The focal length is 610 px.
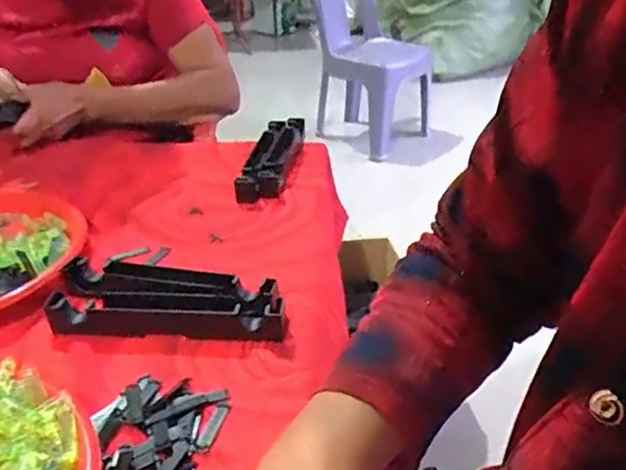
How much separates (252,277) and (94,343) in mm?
148

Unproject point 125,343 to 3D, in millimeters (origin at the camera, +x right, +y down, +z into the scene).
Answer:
(-154, 89, 502)

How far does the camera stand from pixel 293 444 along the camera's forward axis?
0.304 metres

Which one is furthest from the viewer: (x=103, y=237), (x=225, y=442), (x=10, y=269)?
(x=103, y=237)

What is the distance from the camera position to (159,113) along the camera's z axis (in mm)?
1021

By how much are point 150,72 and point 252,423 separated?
0.979 m

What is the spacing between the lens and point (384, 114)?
7.690ft

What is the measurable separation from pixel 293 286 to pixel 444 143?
2341 millimetres

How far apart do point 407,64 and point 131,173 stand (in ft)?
5.957

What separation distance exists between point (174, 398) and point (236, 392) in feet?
0.149

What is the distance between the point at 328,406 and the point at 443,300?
89mm

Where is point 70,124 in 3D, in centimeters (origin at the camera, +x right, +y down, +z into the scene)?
(-35.4, -16.1, 89.3)

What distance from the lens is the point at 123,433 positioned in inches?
16.34

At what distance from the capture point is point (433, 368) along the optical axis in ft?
1.099

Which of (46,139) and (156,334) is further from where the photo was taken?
(46,139)

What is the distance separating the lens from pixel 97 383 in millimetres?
465

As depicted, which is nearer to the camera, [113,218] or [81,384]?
[81,384]

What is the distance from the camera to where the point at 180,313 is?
49.5 centimetres

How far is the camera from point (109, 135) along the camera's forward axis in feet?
2.870

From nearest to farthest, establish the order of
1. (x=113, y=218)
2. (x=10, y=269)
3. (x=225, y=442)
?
(x=225, y=442) < (x=10, y=269) < (x=113, y=218)

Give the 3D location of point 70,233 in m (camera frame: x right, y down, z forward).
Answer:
(-0.250, -0.001, 0.631)

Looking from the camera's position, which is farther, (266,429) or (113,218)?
(113,218)

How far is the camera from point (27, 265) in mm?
573
